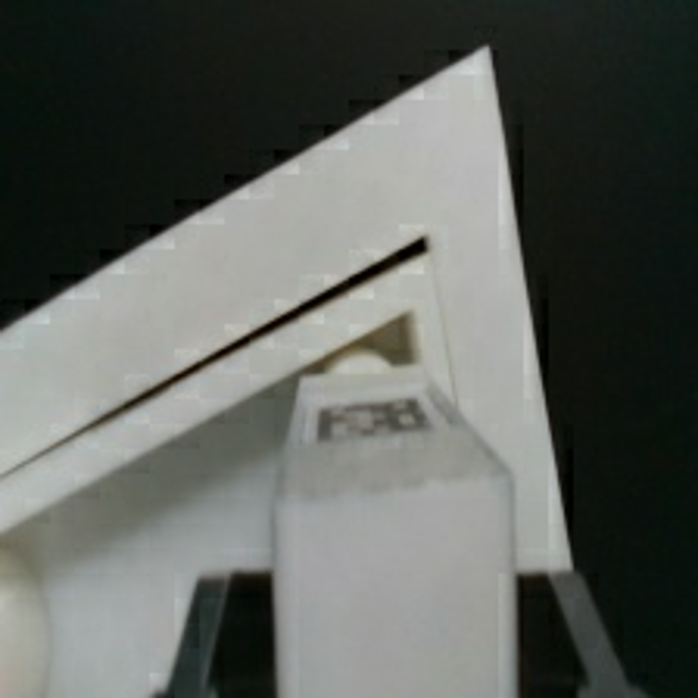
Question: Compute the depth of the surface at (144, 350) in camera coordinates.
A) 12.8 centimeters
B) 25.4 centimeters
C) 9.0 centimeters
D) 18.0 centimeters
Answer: A)

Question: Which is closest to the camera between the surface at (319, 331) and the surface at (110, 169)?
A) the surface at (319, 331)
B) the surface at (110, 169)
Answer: A)

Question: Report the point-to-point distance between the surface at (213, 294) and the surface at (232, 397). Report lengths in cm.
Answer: 1.6 centimeters

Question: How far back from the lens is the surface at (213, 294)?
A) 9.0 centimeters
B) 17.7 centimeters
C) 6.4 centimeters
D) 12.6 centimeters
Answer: D)

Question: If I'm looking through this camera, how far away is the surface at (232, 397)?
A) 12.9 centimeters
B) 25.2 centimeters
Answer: A)

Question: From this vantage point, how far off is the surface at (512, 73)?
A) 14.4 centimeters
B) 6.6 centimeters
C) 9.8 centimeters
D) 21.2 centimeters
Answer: A)

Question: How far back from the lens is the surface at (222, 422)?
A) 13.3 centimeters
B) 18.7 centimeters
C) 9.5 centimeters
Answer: A)

